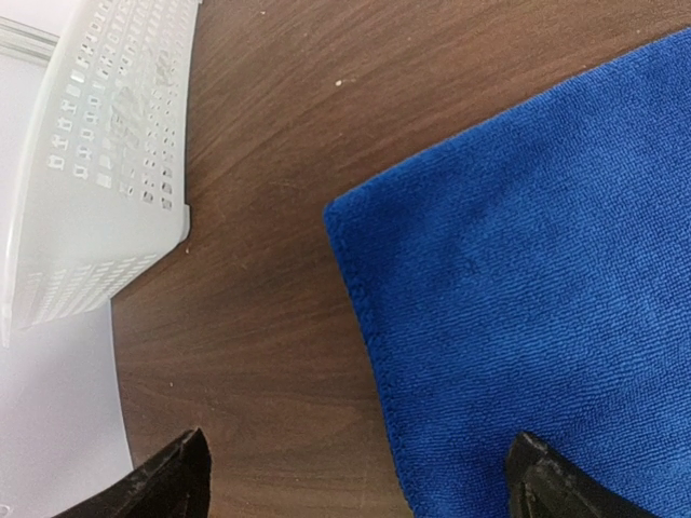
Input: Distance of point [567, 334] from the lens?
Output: approximately 8.9 centimeters
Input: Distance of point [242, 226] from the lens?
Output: approximately 17.5 centimeters
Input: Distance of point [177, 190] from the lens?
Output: approximately 19.3 centimeters
